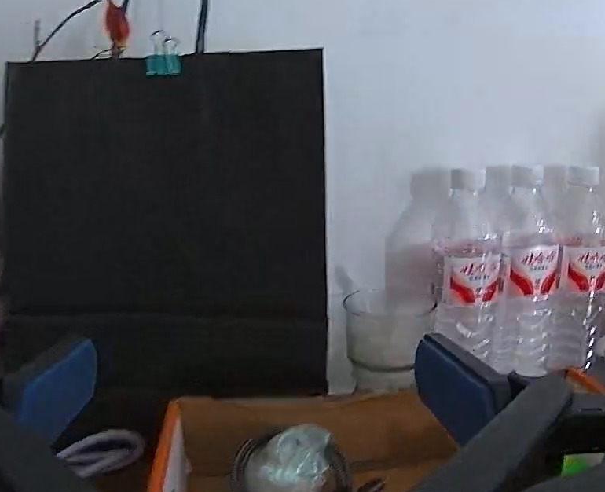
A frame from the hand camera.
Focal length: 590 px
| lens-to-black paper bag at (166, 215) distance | 17 inches |
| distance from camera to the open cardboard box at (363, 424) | 17 inches |
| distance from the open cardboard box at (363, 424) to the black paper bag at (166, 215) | 9 inches |
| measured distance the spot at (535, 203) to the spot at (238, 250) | 12 inches |
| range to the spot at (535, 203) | 21 inches |
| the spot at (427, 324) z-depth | 21 inches |
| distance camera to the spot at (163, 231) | 17 inches |
